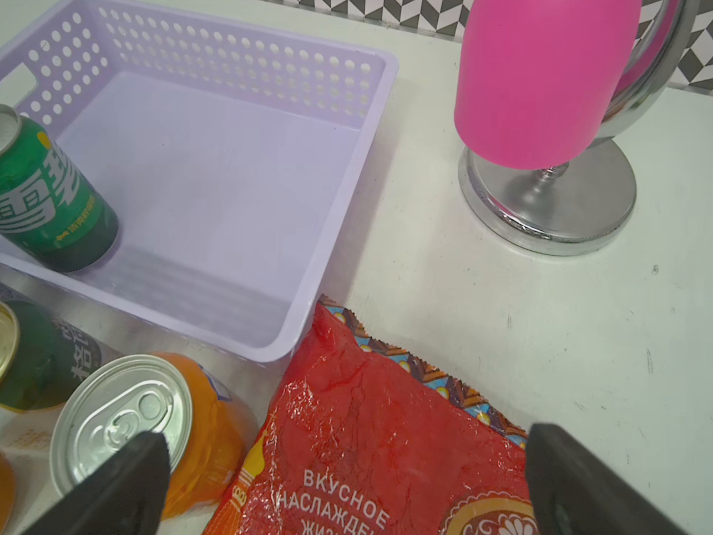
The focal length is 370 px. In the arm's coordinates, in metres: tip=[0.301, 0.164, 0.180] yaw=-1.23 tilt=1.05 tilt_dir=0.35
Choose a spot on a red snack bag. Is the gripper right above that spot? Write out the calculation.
Red snack bag: at (371, 463)
Where the gripper would land: (331, 466)
Error right in the image: about 0.022 m
Error up in the image: about 0.002 m
Image right, in the arm's axes = (cos(yaw), sin(yaw)) = (cos(-1.23), sin(-1.23)) = (0.334, -0.942)
Image up, in the arm's axes = (-sin(yaw), cos(yaw)) = (0.942, 0.334)
Move = error right * image right + error up * image up = 0.022 * (0.334, -0.942) + 0.002 * (0.942, 0.334) = (0.009, -0.020) m
Goal = tip + move = (0.301, 0.164) + (0.009, -0.020) = (0.310, 0.144) m
Distance to move = sqrt(0.009^2 + (-0.020)^2) = 0.022 m
Lined up (within 0.02 m)? 0.022 >= 0.02, so no
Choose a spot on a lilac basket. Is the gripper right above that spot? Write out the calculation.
Lilac basket: at (216, 121)
Where the gripper would land: (331, 466)
Error right in the image: about -0.113 m
Error up in the image: about 0.281 m
Image right, in the arm's axes = (cos(yaw), sin(yaw)) = (cos(-1.23), sin(-1.23)) = (0.334, -0.942)
Image up, in the arm's axes = (-sin(yaw), cos(yaw)) = (0.942, 0.334)
Move = error right * image right + error up * image up = -0.113 * (0.334, -0.942) + 0.281 * (0.942, 0.334) = (0.227, 0.200) m
Goal = tip + move = (0.301, 0.164) + (0.227, 0.200) = (0.528, 0.364) m
Distance to move = sqrt(0.227^2 + 0.200^2) = 0.303 m
Lined up (within 0.02 m)? 0.303 >= 0.02, so no
